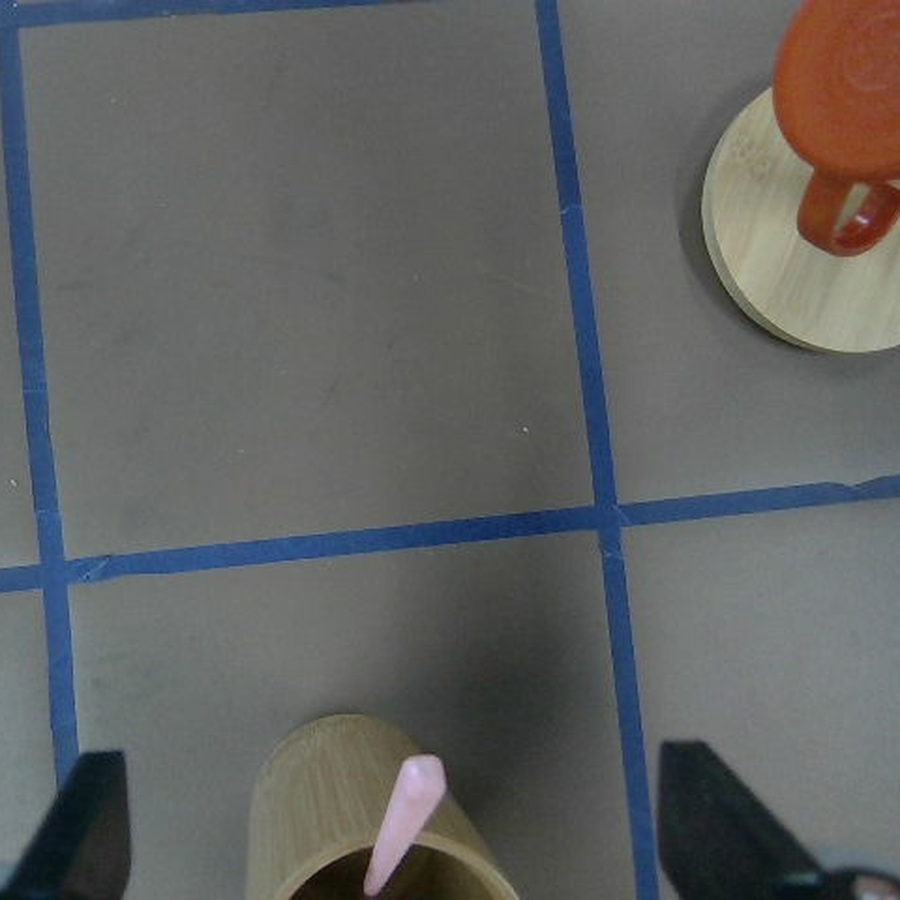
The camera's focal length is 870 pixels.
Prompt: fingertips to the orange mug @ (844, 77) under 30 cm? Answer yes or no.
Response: Yes

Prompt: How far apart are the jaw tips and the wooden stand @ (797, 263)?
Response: 32.1 cm

